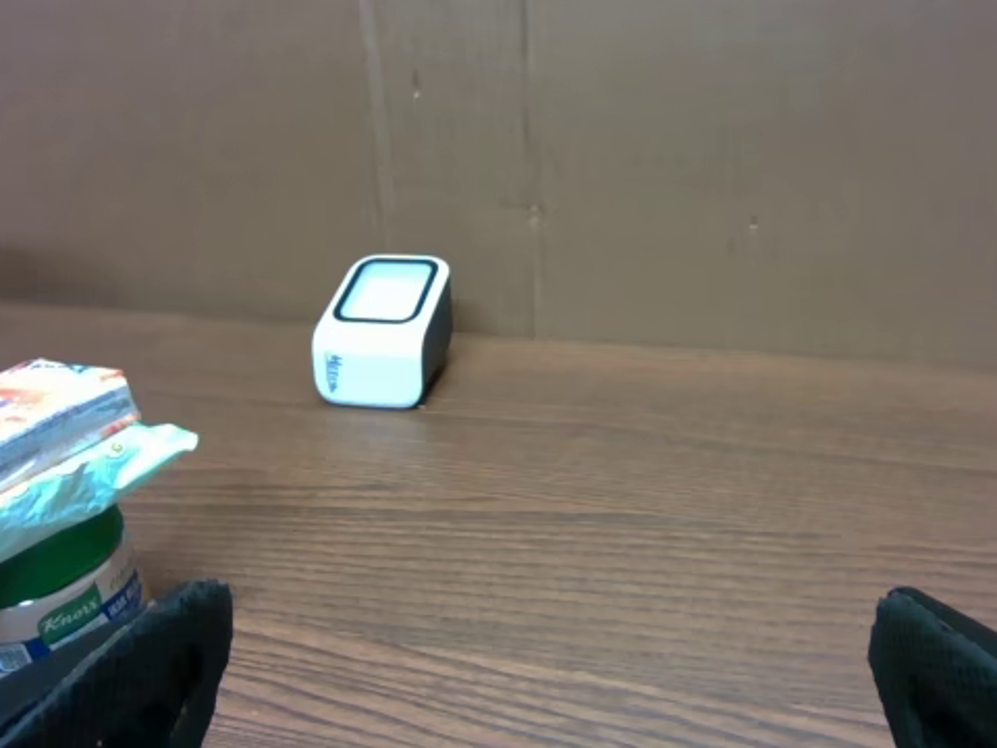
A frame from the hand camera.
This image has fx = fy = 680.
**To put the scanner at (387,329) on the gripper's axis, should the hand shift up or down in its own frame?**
Move down.

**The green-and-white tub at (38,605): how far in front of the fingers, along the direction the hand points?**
Roughly 13.0 centimetres.

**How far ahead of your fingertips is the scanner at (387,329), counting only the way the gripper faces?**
The scanner at (387,329): 40.9 centimetres.

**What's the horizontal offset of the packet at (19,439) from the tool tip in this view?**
Should be 20.5 centimetres left.

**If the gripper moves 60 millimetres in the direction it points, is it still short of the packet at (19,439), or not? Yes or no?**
yes

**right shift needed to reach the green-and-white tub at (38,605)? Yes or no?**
no

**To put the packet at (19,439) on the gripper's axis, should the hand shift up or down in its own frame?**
The gripper should go down.

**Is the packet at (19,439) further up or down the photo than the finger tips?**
The packet at (19,439) is further up in the photo.

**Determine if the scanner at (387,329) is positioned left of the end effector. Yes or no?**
yes

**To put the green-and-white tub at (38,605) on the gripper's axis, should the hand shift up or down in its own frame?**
Move the gripper down.

